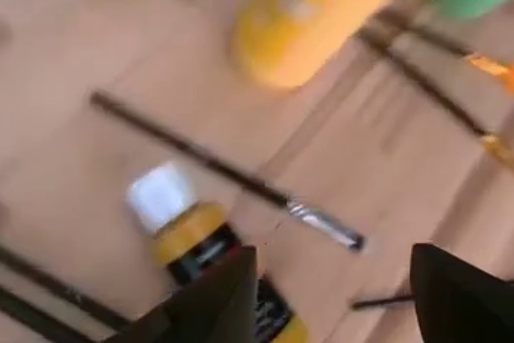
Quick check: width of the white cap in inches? approximately 0.9 in
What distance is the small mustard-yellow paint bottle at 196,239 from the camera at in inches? approximately 7.4 in
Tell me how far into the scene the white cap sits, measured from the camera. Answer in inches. approximately 7.5 in
